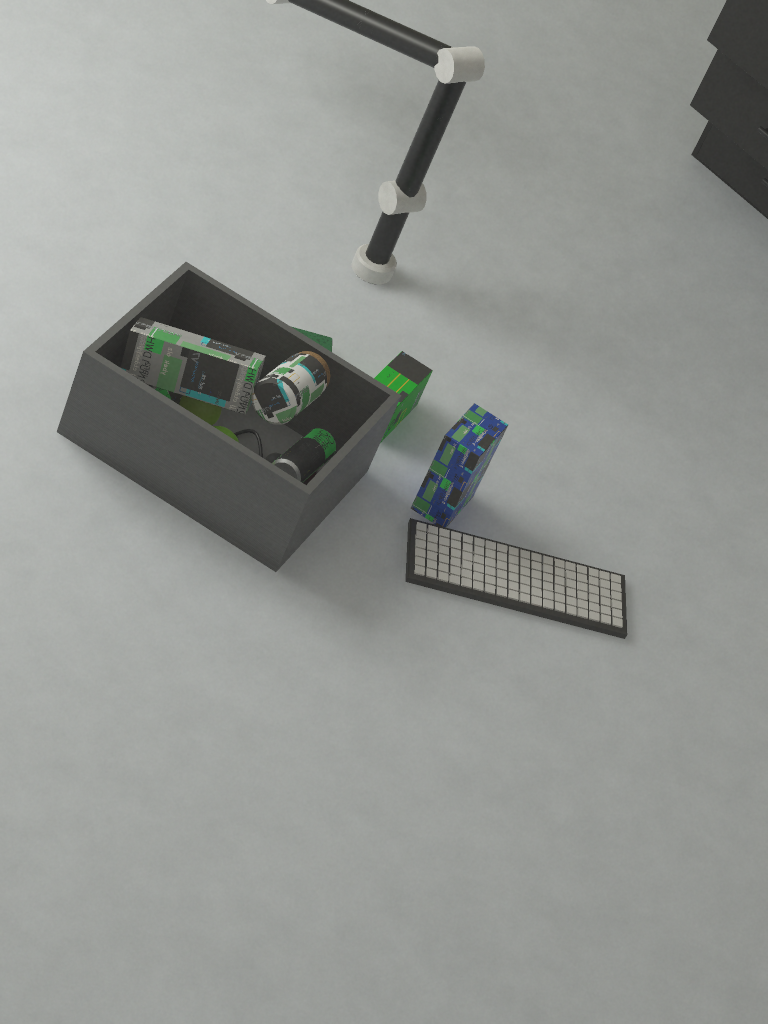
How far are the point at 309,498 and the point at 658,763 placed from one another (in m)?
0.653

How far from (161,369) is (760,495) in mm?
1097

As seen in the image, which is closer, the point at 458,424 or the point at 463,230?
the point at 458,424

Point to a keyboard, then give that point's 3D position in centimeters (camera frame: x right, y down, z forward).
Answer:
[516,578], at (20.4, 10.3, 405.6)

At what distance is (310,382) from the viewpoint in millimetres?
3949

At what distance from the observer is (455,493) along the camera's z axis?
405.4 cm

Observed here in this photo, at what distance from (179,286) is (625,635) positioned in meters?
0.877

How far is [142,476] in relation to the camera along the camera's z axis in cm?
394.5

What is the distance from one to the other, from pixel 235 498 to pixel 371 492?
1.002 feet

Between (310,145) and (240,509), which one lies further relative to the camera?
(310,145)

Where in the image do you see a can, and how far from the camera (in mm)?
[307, 454], 3978 mm

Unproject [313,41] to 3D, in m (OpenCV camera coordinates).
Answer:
(-0.132, -0.882, 4.927)

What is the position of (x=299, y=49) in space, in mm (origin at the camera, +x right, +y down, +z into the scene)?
(-157, -861, 4894)

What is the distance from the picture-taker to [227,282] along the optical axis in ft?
14.290

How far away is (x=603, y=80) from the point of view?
515.6 centimetres

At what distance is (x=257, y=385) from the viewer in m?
3.918

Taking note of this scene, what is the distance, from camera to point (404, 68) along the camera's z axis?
4.962 metres

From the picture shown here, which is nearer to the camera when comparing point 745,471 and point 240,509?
point 240,509

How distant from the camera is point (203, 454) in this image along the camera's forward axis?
3864 mm
